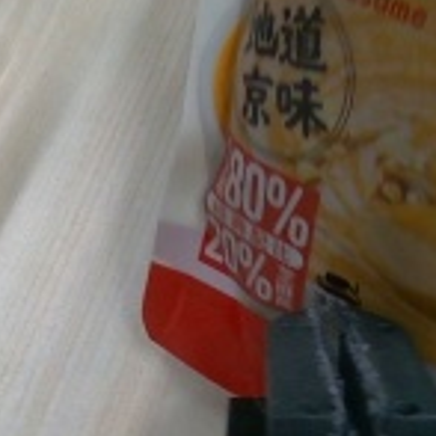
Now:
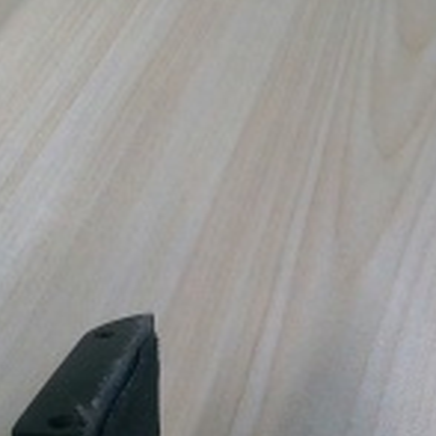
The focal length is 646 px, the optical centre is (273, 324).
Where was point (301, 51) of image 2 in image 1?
hidden
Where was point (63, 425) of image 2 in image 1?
on the gripper
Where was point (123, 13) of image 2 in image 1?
[71, 332]
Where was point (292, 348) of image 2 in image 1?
out of view
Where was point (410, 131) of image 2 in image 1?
out of view
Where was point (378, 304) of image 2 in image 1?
out of view
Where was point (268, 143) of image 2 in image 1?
out of view
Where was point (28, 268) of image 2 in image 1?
out of view
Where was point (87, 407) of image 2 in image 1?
on the gripper
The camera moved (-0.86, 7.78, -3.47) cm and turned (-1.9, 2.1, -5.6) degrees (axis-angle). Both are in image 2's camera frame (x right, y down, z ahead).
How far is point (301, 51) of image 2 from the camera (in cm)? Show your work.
Same point in image 1: hidden, so can't triangulate
Estimated depth ≈ 18.4 cm
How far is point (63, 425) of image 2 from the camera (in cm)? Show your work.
Same point in image 1: it moves with the camera, so can't triangulate
Estimated depth ≈ 6.8 cm
